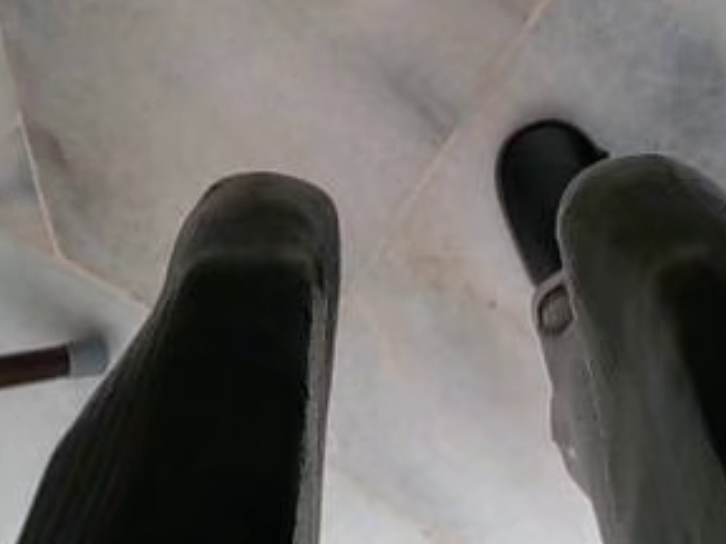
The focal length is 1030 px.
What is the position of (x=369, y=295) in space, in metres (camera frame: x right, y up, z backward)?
(0.005, -0.014, -0.651)

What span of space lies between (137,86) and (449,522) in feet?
1.125

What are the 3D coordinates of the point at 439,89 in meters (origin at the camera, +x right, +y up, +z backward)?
(0.048, 0.112, -0.617)

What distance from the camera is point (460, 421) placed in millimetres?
662

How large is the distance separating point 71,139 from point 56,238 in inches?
2.57

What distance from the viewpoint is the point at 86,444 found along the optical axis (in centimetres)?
7.9

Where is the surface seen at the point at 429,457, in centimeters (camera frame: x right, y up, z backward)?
(4.4, -11.7, -66.9)

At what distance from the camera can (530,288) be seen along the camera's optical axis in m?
0.638

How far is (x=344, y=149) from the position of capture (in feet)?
2.075

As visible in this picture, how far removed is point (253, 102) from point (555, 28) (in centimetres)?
19.1

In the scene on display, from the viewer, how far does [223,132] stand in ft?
2.096

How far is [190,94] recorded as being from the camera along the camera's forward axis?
636 mm

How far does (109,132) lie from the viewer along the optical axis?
0.647 meters

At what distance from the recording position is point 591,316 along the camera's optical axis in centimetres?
9.2

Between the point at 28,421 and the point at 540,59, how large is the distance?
0.410 m

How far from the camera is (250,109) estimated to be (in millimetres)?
634
